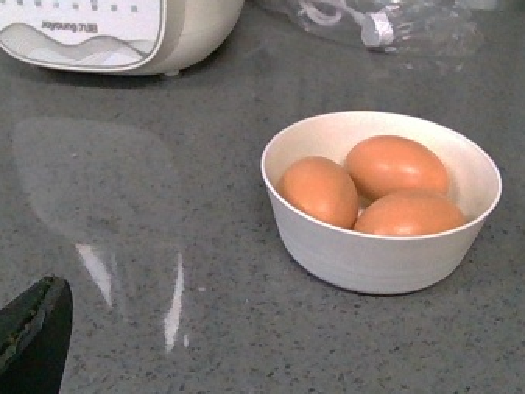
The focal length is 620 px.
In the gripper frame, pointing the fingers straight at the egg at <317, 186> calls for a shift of 19 mm right and 98 mm down.
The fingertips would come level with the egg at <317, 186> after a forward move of 184 mm.
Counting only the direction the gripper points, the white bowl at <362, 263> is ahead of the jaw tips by 142 mm.
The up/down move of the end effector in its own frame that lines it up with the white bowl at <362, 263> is 113 mm down.
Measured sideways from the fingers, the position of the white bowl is 37 mm right.
